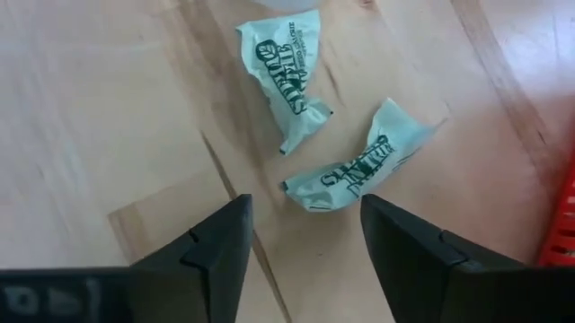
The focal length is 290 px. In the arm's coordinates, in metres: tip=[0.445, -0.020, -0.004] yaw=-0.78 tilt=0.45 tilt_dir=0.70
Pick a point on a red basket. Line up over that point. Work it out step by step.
Red basket: at (558, 251)
Where the gripper would land: (313, 209)
Error right in the picture: about 0.095 m
Error up in the picture: about -0.017 m
Picture right, in the arm's axes = (cos(yaw), sin(yaw)) = (cos(-0.78), sin(-0.78)) = (0.711, -0.703)
Picture up, in the arm's axes = (-sin(yaw), cos(yaw)) = (0.703, 0.711)
Move = error right * picture right + error up * picture up = 0.095 * (0.711, -0.703) + (-0.017) * (0.703, 0.711) = (0.056, -0.079) m
Target = tip + move = (0.445, -0.020) + (0.056, -0.079) = (0.501, -0.099) m
Distance to move = sqrt(0.056^2 + (-0.079)^2) = 0.097 m
Already lined up (within 0.02 m)? 0.097 >= 0.02, so no
